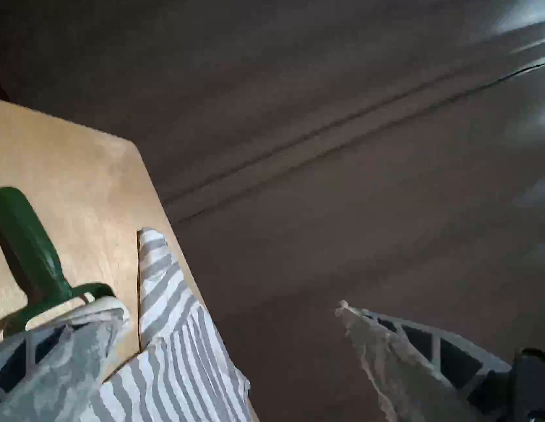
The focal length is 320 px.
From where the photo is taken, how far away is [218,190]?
1120mm

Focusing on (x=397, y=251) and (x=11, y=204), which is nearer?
(x=11, y=204)

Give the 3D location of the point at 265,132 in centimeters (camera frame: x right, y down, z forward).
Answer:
(-2.2, -27.3, 110.4)

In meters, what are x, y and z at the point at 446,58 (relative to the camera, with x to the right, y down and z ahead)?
(0.605, -0.526, 1.061)

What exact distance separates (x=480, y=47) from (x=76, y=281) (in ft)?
4.499

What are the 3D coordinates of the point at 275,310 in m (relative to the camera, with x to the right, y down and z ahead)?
(0.017, 0.365, 1.155)

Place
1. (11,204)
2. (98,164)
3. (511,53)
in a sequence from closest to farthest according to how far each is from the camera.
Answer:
(11,204), (98,164), (511,53)

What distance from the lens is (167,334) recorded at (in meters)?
0.371

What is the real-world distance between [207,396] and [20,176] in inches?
14.42

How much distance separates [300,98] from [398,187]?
0.454 meters

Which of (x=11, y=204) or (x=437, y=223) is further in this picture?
(x=437, y=223)

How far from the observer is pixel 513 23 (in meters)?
1.044

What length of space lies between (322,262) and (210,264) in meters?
0.410

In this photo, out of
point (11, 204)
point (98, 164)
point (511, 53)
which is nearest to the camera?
point (11, 204)

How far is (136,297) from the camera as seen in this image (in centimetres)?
36.7

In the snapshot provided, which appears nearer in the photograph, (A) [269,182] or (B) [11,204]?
(B) [11,204]

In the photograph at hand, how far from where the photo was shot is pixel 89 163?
1.263 ft

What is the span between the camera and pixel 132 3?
1.085 meters

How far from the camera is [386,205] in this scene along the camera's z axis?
1.117 metres

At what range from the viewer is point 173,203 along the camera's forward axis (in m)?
1.134

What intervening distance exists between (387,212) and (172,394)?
3.138 ft

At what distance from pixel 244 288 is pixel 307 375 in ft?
1.351

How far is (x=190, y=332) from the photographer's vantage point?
1.425 feet
